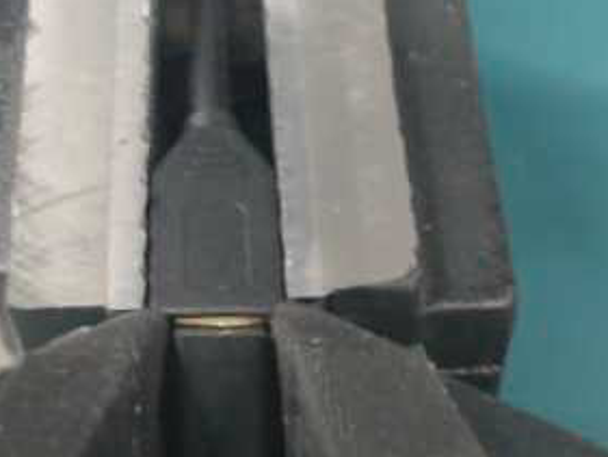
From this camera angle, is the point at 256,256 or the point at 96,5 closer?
the point at 256,256

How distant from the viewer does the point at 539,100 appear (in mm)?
305

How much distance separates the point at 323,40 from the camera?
221mm

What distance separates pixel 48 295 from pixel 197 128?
3.8 cm

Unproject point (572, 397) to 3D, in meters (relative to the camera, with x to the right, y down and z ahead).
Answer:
(0.047, 0.030, 0.250)

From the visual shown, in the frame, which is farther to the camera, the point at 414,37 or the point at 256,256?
the point at 414,37

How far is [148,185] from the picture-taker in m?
0.20

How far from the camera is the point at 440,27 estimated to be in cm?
23.4

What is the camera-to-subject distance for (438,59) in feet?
0.75

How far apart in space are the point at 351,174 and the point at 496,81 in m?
0.12

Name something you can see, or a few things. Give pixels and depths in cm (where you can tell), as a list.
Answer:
- fixed female connector (208, 217): 19.8 cm
- USB cable (226, 397)
- bench vise (87, 68): 21.7 cm

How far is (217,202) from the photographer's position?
0.655 feet

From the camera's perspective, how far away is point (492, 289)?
0.20 metres

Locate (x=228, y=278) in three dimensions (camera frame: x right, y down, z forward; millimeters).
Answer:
(-10, 7, 190)

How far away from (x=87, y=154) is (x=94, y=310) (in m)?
0.03

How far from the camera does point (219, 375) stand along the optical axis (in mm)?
188

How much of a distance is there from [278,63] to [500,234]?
0.04 m
